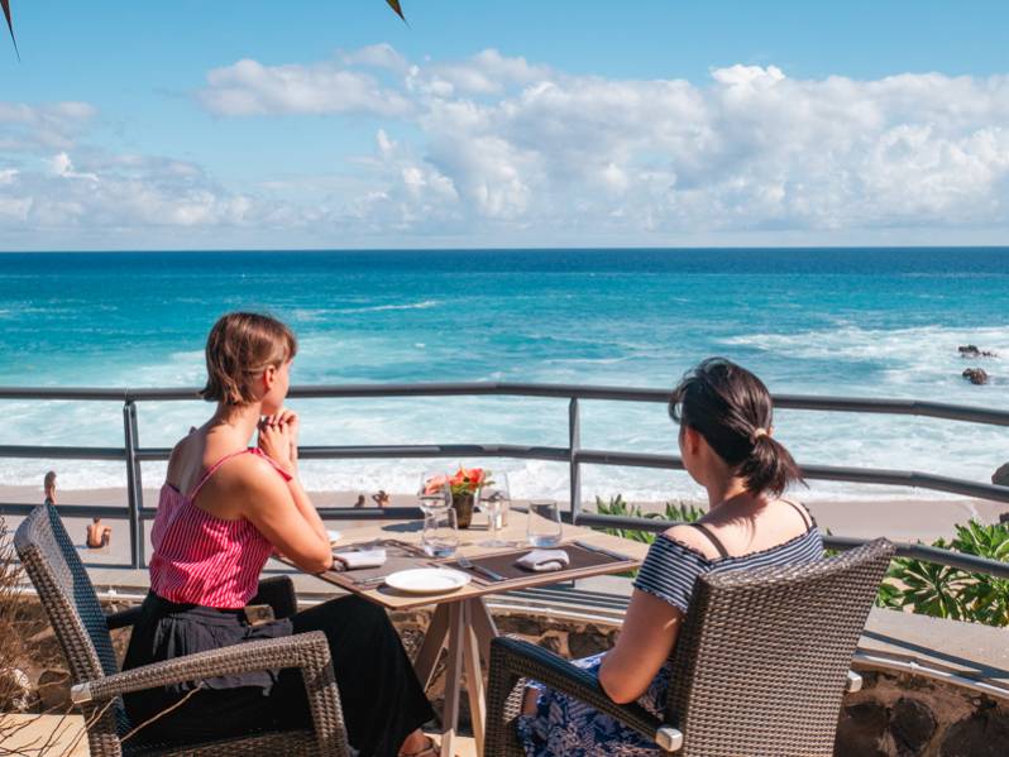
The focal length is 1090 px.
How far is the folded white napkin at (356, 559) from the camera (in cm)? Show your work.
Endpoints: (332, 561), (387, 556)
Real size ≈ 14.1 cm
Apparent size = √((387 - 332)² + (561 - 556)²) = 55 px
Depth = focal length × real size / apparent size = 1090 × 14.1 / 55 = 279.4 cm
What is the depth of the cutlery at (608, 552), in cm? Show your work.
Endpoints: (570, 542), (638, 561)
Real size ≈ 18.8 cm
Apparent size = √((638 - 570)² + (561 - 542)²) = 71 px
Depth = focal length × real size / apparent size = 1090 × 18.8 / 71 = 288.6 cm
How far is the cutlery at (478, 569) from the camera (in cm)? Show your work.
Endpoints: (456, 559), (503, 581)
Real size ≈ 13.1 cm
Apparent size = √((503 - 456)² + (581 - 559)²) = 52 px
Depth = focal length × real size / apparent size = 1090 × 13.1 / 52 = 274.6 cm
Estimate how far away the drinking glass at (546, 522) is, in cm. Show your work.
Endpoints: (544, 502), (544, 548)
Real size ≈ 12.8 cm
Apparent size = 548 - 502 = 46 px
Depth = focal length × real size / apparent size = 1090 × 12.8 / 46 = 303.3 cm
